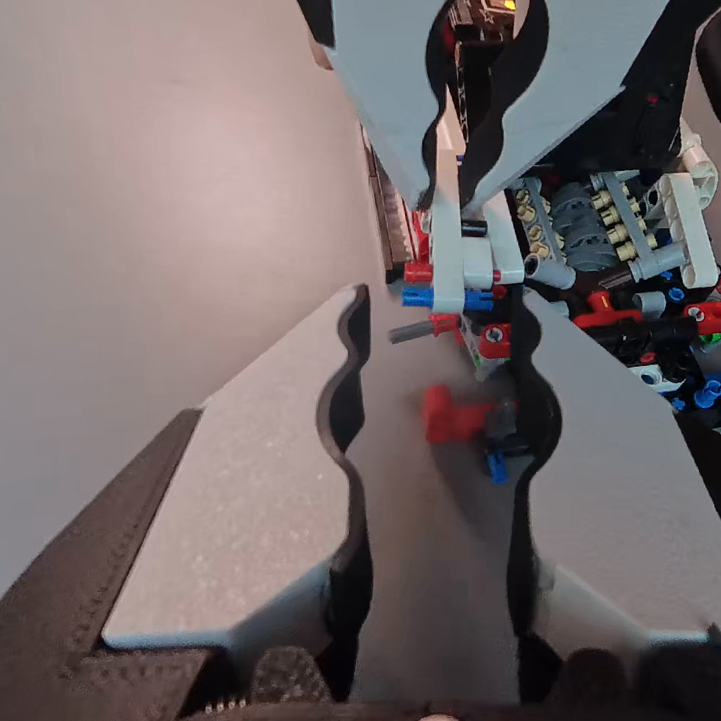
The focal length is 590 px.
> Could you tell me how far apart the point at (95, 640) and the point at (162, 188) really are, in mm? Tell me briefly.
Roughly 206 millimetres.
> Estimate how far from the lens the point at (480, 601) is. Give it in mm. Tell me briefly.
Depth: 157 millimetres.
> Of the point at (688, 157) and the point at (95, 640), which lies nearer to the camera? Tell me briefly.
It looks like the point at (95, 640) is nearer.
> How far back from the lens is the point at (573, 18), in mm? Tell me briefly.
It's about 105 millimetres away.
